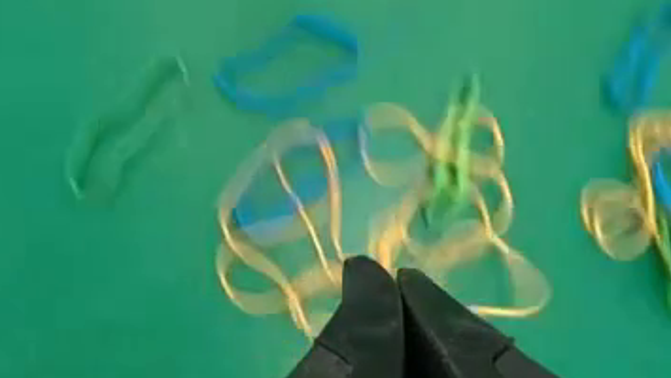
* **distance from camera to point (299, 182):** 293 millimetres
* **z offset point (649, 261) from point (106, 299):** 52 millimetres
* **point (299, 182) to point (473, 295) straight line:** 100 millimetres
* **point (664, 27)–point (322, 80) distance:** 204 millimetres
